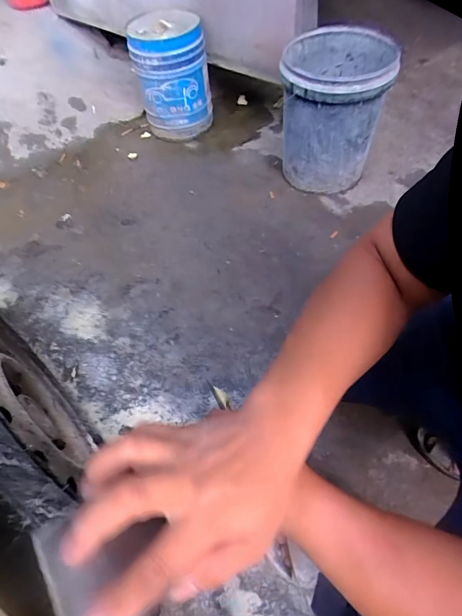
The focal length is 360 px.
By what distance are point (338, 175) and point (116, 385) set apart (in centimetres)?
92.4

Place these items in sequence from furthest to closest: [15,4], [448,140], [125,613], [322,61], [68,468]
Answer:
[15,4]
[448,140]
[322,61]
[68,468]
[125,613]

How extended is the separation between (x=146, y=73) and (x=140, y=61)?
0.141 ft

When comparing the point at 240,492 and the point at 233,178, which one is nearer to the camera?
the point at 240,492

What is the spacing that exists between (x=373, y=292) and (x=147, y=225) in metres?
0.995

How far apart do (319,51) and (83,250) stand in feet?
3.142

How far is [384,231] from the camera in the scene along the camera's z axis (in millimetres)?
340

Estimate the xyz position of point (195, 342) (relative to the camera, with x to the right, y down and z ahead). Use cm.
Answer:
(-9.2, 8.7, 92.3)

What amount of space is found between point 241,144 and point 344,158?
0.477m

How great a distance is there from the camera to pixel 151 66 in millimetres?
1232

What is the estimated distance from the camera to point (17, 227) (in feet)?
4.260

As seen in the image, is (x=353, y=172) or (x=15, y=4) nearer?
(x=353, y=172)

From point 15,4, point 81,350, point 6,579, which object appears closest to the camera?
point 6,579

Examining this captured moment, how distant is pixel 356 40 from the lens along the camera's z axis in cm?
108.6

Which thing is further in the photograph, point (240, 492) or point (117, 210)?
point (117, 210)

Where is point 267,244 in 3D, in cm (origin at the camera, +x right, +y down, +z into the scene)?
(11.2, -19.5, 111.0)

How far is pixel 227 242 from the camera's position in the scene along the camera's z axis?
1137 mm

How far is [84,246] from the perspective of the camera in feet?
3.789

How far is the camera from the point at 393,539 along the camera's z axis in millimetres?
260

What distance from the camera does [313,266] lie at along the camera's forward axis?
1086 mm

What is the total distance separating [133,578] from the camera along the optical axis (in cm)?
19.5

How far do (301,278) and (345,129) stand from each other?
17.11 inches

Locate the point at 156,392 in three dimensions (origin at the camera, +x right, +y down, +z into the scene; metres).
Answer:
(-0.175, 0.199, 0.853)
